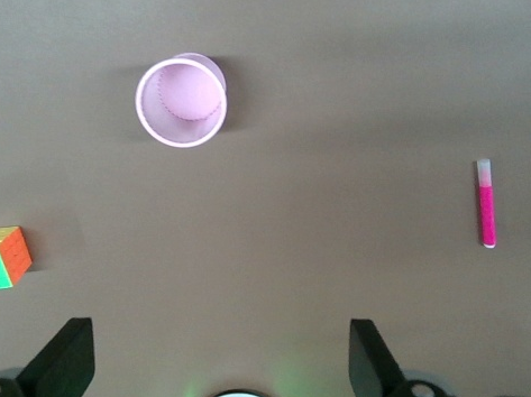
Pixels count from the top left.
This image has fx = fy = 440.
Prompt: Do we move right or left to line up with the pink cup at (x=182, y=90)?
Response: left

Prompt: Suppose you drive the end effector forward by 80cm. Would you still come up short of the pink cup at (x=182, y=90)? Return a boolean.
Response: false

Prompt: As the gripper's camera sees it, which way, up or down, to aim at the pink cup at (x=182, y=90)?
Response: up

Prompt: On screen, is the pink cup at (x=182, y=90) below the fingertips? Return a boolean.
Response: false

